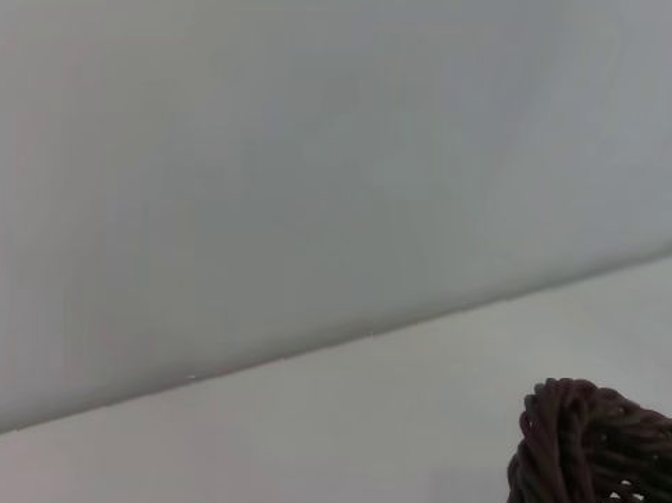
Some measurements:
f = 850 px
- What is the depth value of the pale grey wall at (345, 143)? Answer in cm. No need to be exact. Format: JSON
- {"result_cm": 40}
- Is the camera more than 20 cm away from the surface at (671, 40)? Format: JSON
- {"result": true}
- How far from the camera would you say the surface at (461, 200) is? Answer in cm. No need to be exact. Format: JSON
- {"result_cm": 48}
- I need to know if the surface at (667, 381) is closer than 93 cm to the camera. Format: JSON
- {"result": true}
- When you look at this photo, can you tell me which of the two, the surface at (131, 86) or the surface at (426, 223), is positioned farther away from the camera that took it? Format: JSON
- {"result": "surface at (426, 223)"}
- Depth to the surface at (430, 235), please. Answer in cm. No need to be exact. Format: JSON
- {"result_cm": 49}
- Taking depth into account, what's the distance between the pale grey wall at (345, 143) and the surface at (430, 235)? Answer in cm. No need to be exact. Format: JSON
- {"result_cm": 11}
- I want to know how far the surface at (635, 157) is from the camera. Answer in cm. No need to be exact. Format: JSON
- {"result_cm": 56}
